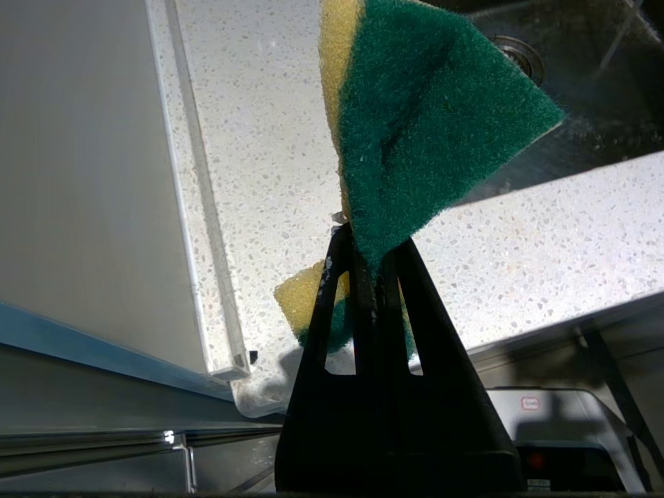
### Find the depth of pixel x=537, y=238. No need to be exact.
33cm.

### Find the depth of pixel x=184, y=21. No need to be exact.
41cm.

### Find the depth of pixel x=644, y=182. No need to be exact.
35cm.

### Find the depth of pixel x=232, y=106. No need to be exact.
38cm.

### Find the depth of pixel x=621, y=213. No need to be exact.
34cm.

### Find the depth of pixel x=576, y=130. No need to be exact.
62cm.

### In this picture, how far from the camera is pixel x=604, y=301? No need to be exact.
30cm.

